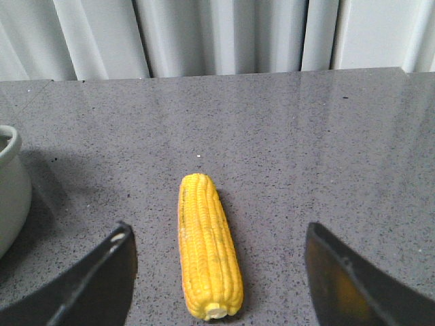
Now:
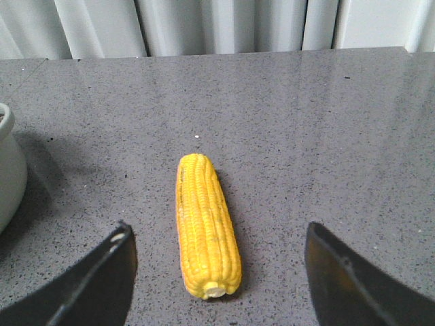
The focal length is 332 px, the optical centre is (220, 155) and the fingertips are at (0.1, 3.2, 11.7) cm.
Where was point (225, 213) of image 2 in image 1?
[227, 233]
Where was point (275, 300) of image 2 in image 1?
[277, 321]
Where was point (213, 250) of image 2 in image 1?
[215, 270]
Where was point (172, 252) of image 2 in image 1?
[174, 272]
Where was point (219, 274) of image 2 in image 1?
[221, 294]
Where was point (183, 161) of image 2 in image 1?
[185, 181]
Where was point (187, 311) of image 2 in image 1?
out of view
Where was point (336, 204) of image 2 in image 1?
[336, 224]
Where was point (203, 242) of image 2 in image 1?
[205, 262]
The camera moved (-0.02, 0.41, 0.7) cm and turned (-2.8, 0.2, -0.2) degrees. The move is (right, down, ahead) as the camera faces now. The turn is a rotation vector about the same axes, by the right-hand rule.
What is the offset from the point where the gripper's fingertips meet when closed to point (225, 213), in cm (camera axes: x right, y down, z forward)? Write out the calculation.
In image 1: (227, 233)
Lens distortion: small
Corrected for the turn = (227, 233) rotated by (2.8, -0.2, 0.2) degrees = (226, 216)
Disparity in y = 216 − 213 = 3 px, too small to triangulate
Depth ≈ 30.8 cm
Right of the camera = (x − centre x) × depth / focal length = (225 − 220) × 30.8 / 332 = 0.5 cm
Down from the camera = (y − centre y) × depth / focal length = (213 − 155) × 30.8 / 332 = 5.4 cm
From the fingertips = (right, down, depth) − fingertips = (0.5, 5.4, 30.8) − (0.1, 3.2, 11.7) = (0.4, 2.2, 19.1) cm
Would the fingertips close on that exact spot? no
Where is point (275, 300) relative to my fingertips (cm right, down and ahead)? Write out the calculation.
In image 1: (277, 321)
Lens distortion: small
Corrected for the turn = (277, 321) rotated by (2.8, -0.2, 0.2) degrees = (274, 301)
Disparity in x = 274 − 275 = -1 px, too small to triangulate
Depth ≈ 28.3 cm
Right of the camera ≈ 4.7 cm
Down from the camera ≈ 12.2 cm
From the fingertips = (right, down, depth) − fingertips = (4.7, 12.2, 28.3) − (0.1, 3.2, 11.7) = (4.6, 9.0, 16.6) cm
Would the fingertips close on that exact spot? no
